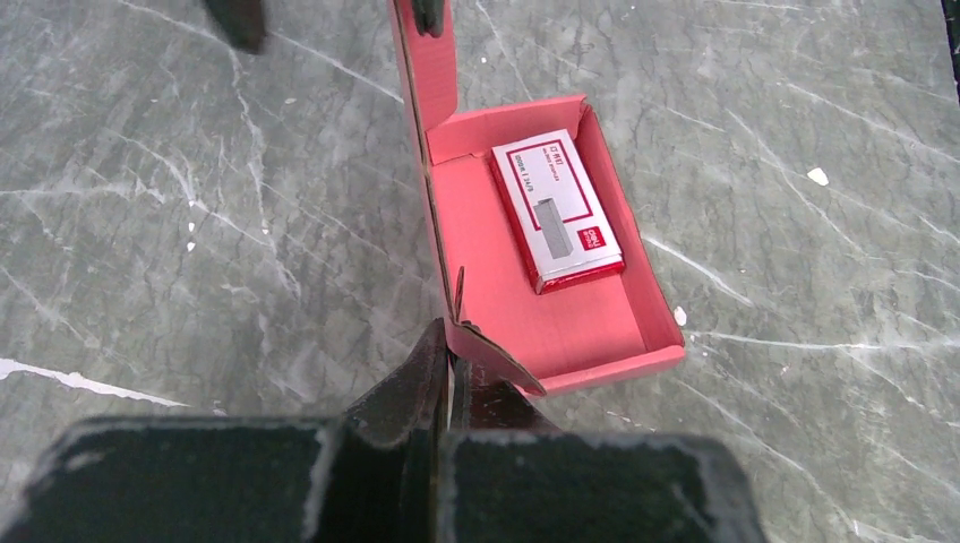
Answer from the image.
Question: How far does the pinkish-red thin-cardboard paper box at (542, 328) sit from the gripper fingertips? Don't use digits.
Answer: Sixty-nine millimetres.

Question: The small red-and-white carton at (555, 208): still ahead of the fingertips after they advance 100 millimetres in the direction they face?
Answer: Nope.

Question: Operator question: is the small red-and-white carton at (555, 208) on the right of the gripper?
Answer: Yep.

